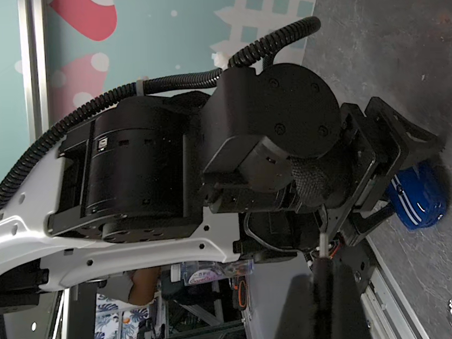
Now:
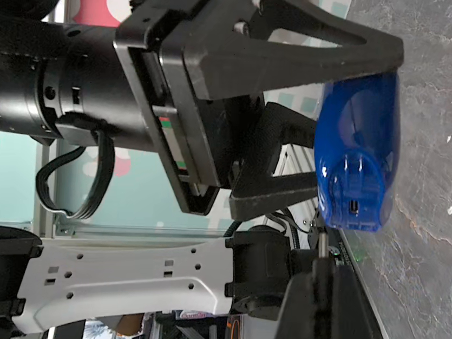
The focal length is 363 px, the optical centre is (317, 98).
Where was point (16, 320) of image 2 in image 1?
[44, 288]
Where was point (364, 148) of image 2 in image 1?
moved
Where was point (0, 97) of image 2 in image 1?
moved
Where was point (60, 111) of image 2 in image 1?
moved
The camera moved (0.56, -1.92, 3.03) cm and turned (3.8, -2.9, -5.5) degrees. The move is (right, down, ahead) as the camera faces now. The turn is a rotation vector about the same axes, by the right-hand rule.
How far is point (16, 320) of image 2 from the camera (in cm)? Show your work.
Match in image 1: (44, 288)
Lens distortion: small, but non-square pixels can throw off triangulation
Depth by eye: about 32.5 cm
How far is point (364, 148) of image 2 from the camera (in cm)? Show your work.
Match in image 1: it moved, so can't triangulate
Depth by eye: about 13.3 cm
